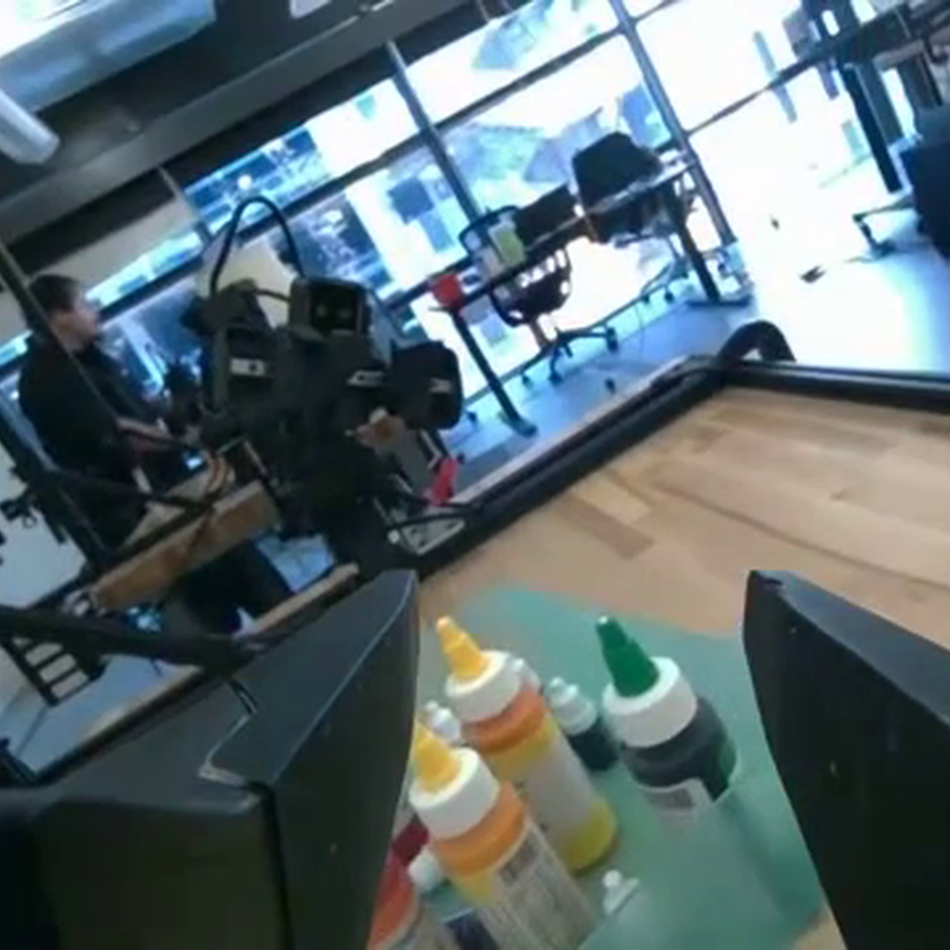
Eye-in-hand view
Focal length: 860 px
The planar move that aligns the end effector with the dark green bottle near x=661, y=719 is 3 cm to the right and 11 cm down.
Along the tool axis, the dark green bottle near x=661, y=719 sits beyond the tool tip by 13 cm.
